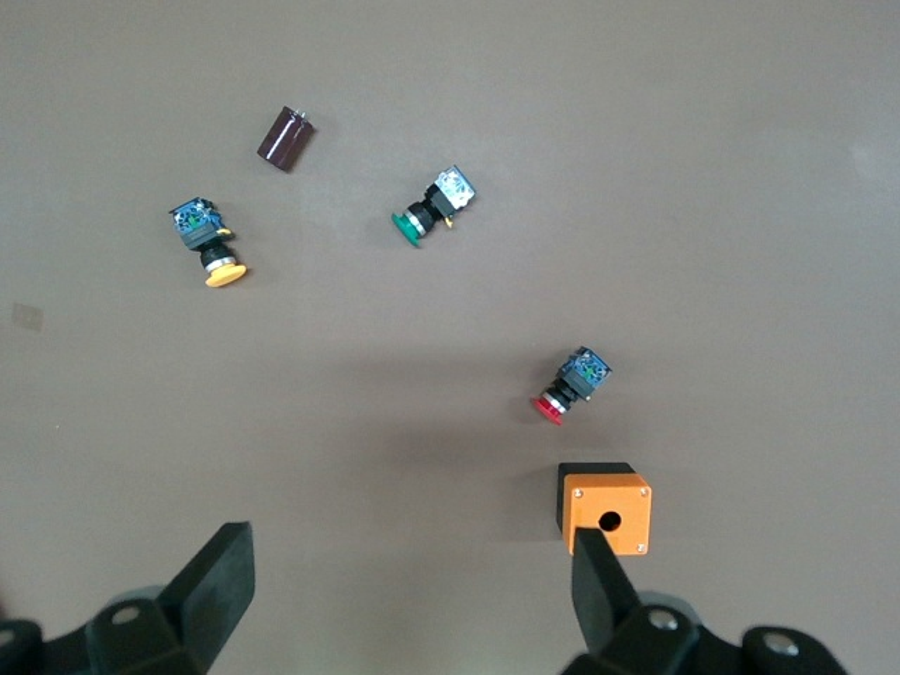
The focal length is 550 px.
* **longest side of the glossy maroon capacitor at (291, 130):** 2.2 in
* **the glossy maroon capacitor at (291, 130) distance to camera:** 19.5 in
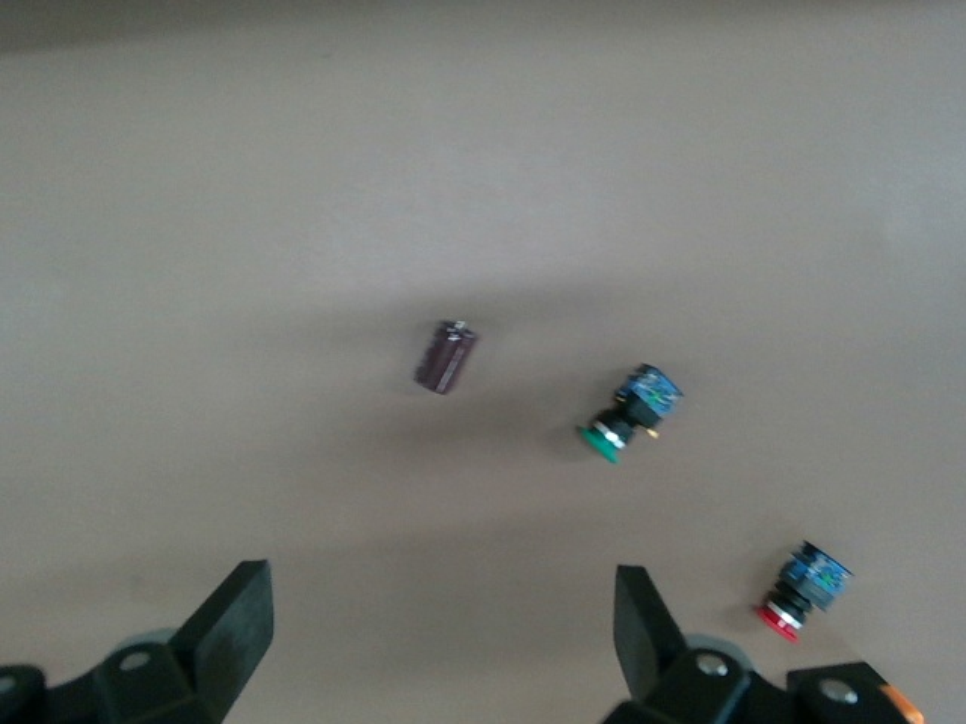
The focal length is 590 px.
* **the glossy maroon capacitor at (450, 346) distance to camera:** 17.2 in
